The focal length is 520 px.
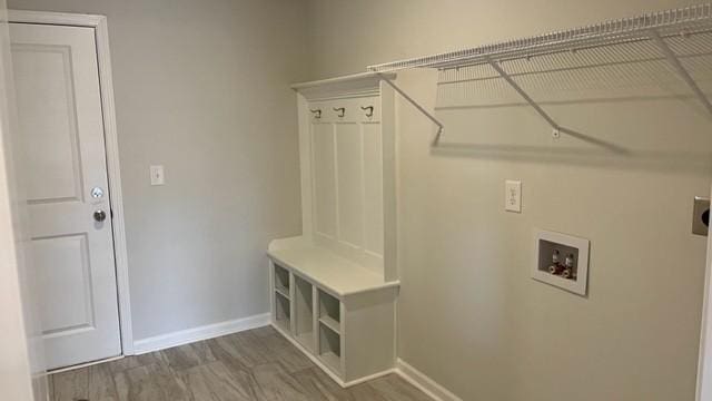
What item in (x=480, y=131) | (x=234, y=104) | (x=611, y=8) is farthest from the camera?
(x=234, y=104)

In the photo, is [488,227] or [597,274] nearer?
[597,274]

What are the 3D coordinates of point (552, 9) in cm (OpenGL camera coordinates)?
(71, 69, -189)

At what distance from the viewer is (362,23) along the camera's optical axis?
3.04m

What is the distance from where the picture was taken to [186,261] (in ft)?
11.1

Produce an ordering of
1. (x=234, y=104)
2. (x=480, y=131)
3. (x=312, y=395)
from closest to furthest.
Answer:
(x=480, y=131)
(x=312, y=395)
(x=234, y=104)

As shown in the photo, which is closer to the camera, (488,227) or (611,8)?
(611,8)

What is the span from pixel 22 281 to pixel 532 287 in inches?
74.9

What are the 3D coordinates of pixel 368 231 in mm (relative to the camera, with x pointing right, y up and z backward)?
(75, -179, -3070)

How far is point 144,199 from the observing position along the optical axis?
321 centimetres

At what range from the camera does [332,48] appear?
3.38 metres

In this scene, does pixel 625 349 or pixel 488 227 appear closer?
pixel 625 349

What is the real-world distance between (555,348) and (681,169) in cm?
84

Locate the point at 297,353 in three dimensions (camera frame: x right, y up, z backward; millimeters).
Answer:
(-363, -952, -3260)

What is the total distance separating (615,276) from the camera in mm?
1786

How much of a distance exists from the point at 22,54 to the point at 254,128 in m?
1.34

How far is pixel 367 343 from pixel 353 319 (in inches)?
7.5

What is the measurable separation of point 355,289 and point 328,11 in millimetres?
1777

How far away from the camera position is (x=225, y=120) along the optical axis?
3398mm

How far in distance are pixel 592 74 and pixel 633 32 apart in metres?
0.39

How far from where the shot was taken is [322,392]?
2811mm

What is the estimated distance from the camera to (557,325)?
6.63 feet

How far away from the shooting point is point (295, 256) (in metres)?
3.50
